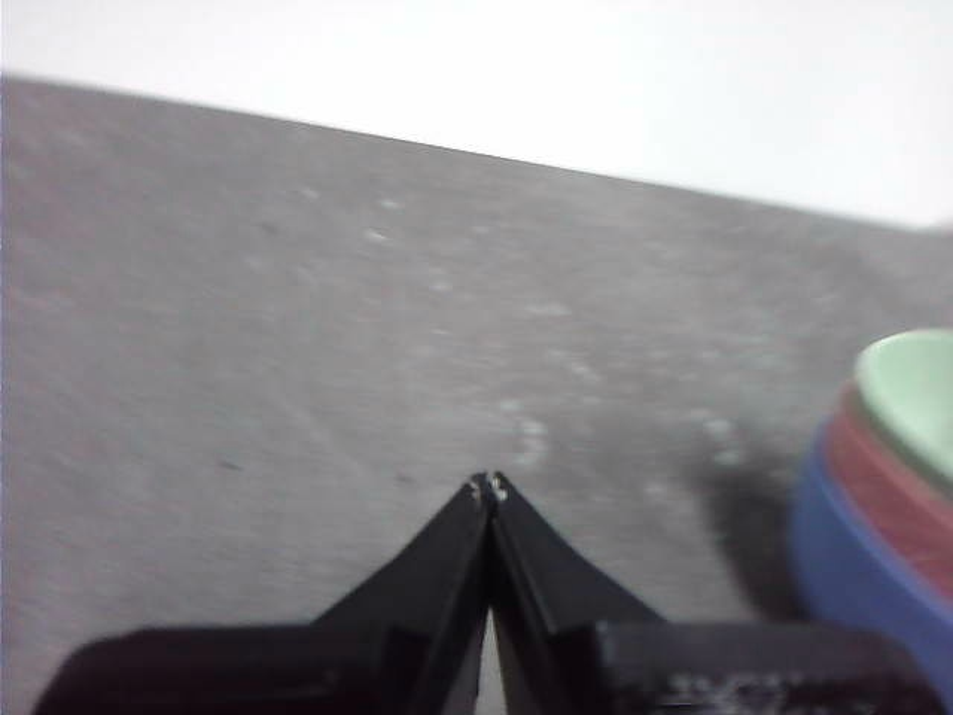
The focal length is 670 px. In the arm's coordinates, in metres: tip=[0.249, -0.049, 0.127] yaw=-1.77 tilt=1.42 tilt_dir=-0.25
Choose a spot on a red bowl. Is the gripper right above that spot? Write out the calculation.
Red bowl: at (909, 513)
Spot straight below the gripper: below the image
Offset right in the image ≈ 0.150 m
Offset up in the image ≈ 0.065 m
Image right, in the arm's axes = (cos(yaw), sin(yaw)) = (cos(-1.77), sin(-1.77)) = (-0.198, -0.980)
Image up, in the arm's axes = (-sin(yaw), cos(yaw)) = (0.980, -0.198)
Move = offset right × image right + offset up × image up = 0.150 × (-0.198, -0.980) + 0.065 × (0.980, -0.198) = (0.034, -0.160) m
Target = tip + move = (0.249, -0.049) + (0.034, -0.160) = (0.283, -0.209) m
Length of the move = √(0.034² + (-0.160)²) = 0.164 m
Lined up (within 0.02 m)? 0.164 ≥ 0.02, so no
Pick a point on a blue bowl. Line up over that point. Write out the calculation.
Blue bowl: at (855, 581)
Spot straight below the gripper: below the image
Offset right in the image ≈ 0.148 m
Offset up in the image ≈ 0.064 m
Image right, in the arm's axes = (cos(yaw), sin(yaw)) = (cos(-1.77), sin(-1.77)) = (-0.198, -0.980)
Image up, in the arm's axes = (-sin(yaw), cos(yaw)) = (0.980, -0.198)
Move = offset right × image right + offset up × image up = 0.148 × (-0.198, -0.980) + 0.064 × (0.980, -0.198) = (0.033, -0.158) m
Target = tip + move = (0.249, -0.049) + (0.033, -0.158) = (0.282, -0.207) m
Length of the move = √(0.033² + (-0.158)²) = 0.161 m
Already lined up (within 0.02 m)? 0.161 ≥ 0.02, so no
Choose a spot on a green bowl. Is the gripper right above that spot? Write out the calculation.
Green bowl: at (904, 371)
Spot straight below the gripper: below the image
Offset right in the image ≈ 0.189 m
Offset up in the image ≈ 0.147 m
Image right, in the arm's axes = (cos(yaw), sin(yaw)) = (cos(-1.77), sin(-1.77)) = (-0.198, -0.980)
Image up, in the arm's axes = (-sin(yaw), cos(yaw)) = (0.980, -0.198)
Move = offset right × image right + offset up × image up = 0.189 × (-0.198, -0.980) + 0.147 × (0.980, -0.198) = (0.107, -0.214) m
Target = tip + move = (0.249, -0.049) + (0.107, -0.214) = (0.356, -0.263) m
Length of the move = √(0.107² + (-0.214)²) = 0.239 m
Lined up (within 0.02 m)? 0.239 ≥ 0.02, so no
